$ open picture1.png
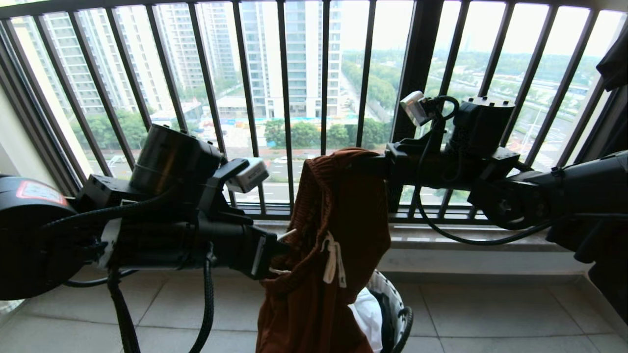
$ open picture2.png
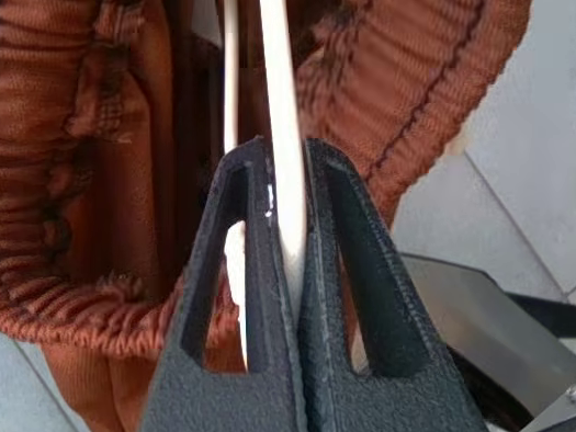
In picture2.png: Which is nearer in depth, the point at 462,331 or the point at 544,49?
The point at 462,331, by the look of it.
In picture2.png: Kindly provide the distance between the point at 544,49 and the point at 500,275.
That's roughly 33 cm.
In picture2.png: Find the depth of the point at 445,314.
About 65 cm.
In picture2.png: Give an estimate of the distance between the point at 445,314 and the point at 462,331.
Close to 2 cm.
